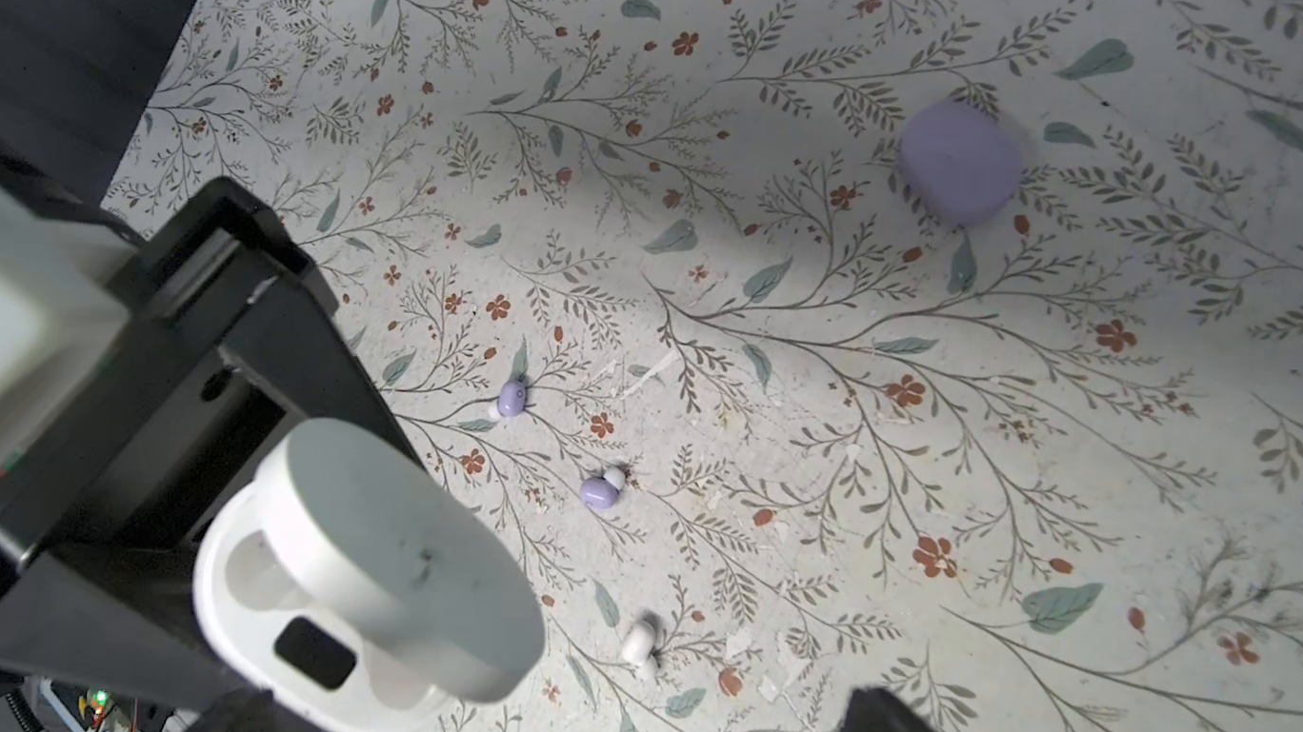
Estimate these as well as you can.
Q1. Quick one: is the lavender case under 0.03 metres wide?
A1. No.

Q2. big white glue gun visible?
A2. No.

